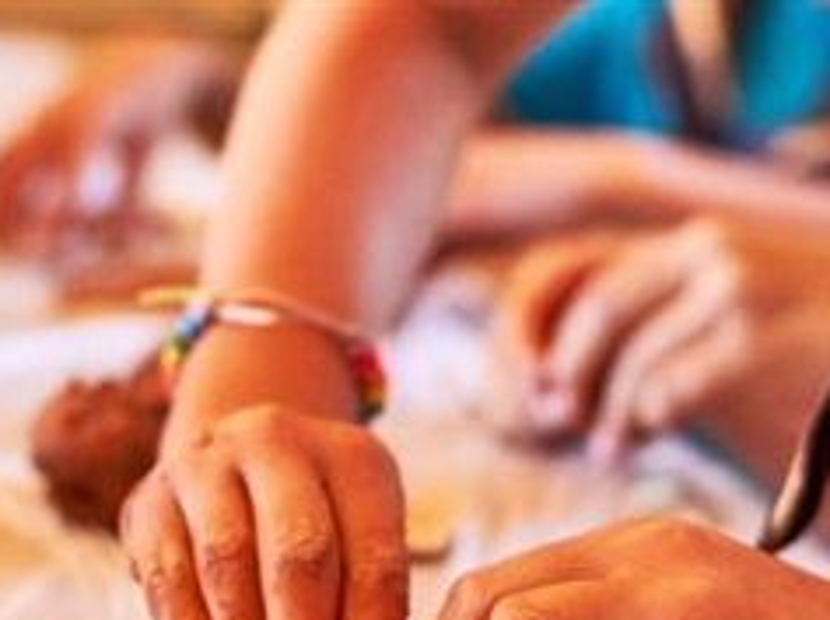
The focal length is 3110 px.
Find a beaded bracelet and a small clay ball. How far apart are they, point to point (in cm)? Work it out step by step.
Beaded bracelet: at (260, 320), depth: about 80.2 cm
Small clay ball: at (99, 443), depth: about 84.6 cm
Difference in the image plane: about 5.3 cm
Depth difference = 84.6 - 80.2 = 4.4 cm
Total distance = sqrt(difference in the image plane^2 + depth difference^2) = sqrt(5.3^2 + 4.4^2) = 6.9 cm
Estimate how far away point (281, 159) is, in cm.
84.5
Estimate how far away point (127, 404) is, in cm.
85.8
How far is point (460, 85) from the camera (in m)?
0.884
